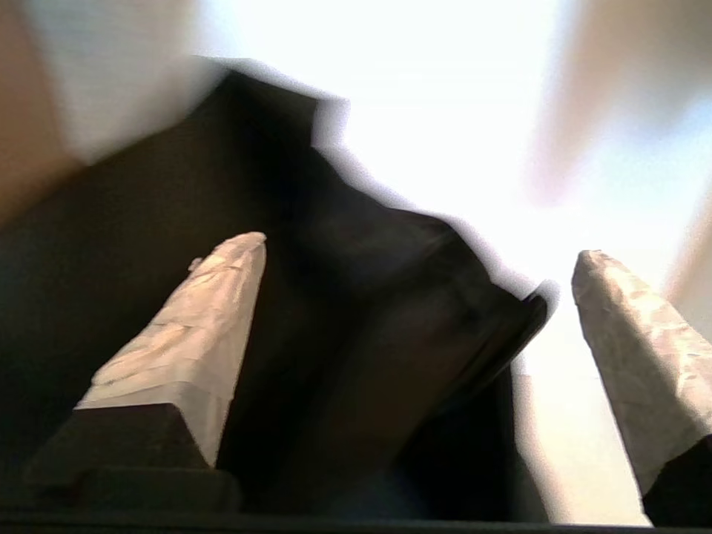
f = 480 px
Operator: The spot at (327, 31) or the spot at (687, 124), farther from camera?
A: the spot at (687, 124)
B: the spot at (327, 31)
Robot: A: the spot at (687, 124)
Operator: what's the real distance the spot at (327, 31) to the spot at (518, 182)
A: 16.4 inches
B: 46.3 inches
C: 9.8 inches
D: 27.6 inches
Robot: C: 9.8 inches
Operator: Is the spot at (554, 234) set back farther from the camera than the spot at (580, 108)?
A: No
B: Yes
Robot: B: Yes
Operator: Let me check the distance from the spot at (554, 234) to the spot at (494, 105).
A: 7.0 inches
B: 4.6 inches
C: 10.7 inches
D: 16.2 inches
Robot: A: 7.0 inches
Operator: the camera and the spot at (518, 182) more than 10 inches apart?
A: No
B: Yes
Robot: B: Yes
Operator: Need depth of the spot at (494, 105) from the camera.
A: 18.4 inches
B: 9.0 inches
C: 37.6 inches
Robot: A: 18.4 inches
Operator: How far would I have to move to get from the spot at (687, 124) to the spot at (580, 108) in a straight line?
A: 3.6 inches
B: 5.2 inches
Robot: B: 5.2 inches
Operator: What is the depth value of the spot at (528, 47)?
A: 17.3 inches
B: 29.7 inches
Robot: A: 17.3 inches
